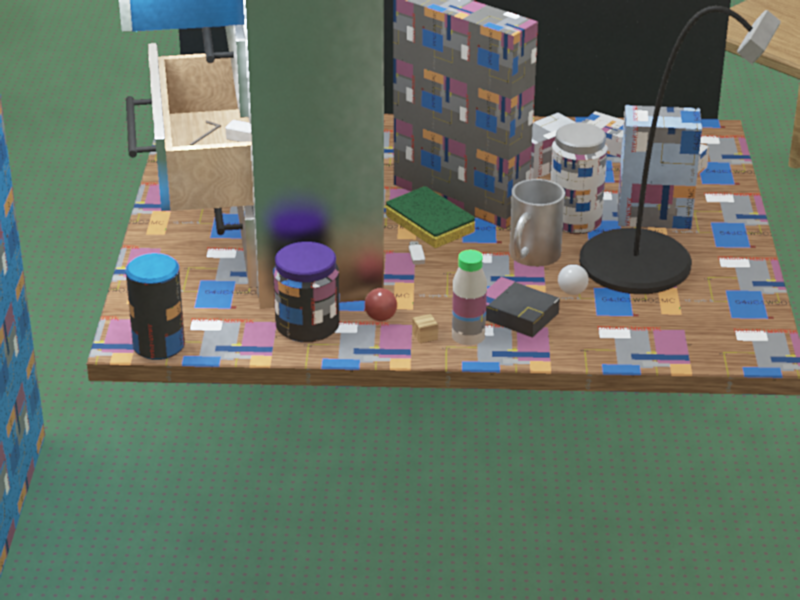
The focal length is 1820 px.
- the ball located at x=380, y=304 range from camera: 2.32 meters
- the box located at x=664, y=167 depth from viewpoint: 2.49 meters
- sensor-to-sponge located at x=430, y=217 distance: 2.52 meters
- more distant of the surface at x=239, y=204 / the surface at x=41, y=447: the surface at x=41, y=447
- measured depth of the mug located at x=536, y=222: 2.42 meters
